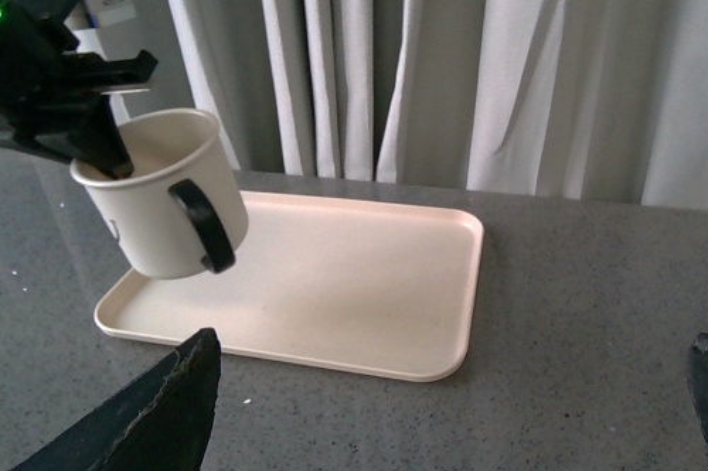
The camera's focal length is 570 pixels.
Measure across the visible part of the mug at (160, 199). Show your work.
Actual size ~ 11.0 cm
Edges: (135, 119), (185, 276)
Apparent size = sqrt((185 - 135)**2 + (276 - 119)**2) = 165 px
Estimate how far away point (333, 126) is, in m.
0.631
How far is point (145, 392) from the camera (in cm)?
7.9
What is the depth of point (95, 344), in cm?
44.4
